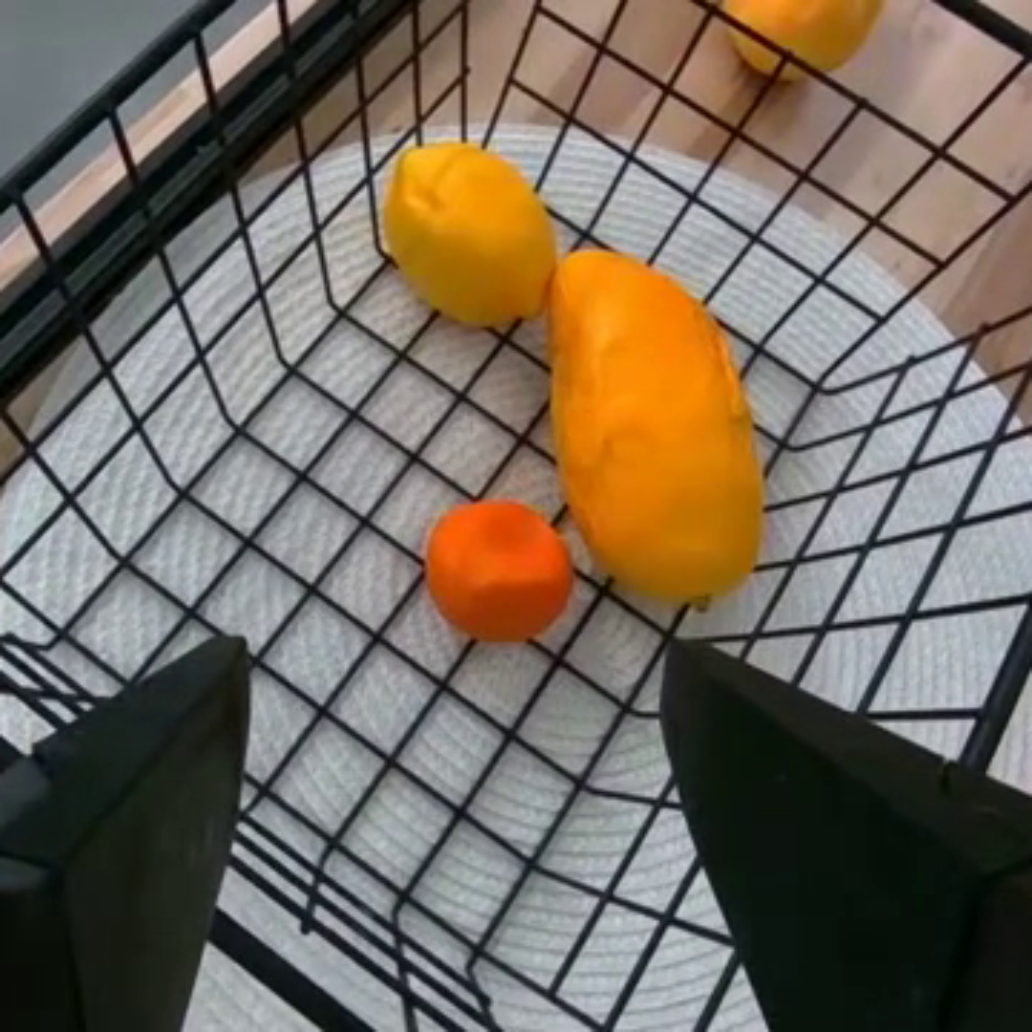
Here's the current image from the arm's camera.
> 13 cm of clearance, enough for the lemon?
yes
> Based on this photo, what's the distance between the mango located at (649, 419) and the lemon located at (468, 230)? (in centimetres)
Just about 8.7 cm.
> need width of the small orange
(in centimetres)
Around 4.2 cm across.
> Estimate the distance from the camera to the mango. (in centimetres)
It's about 26.3 cm away.
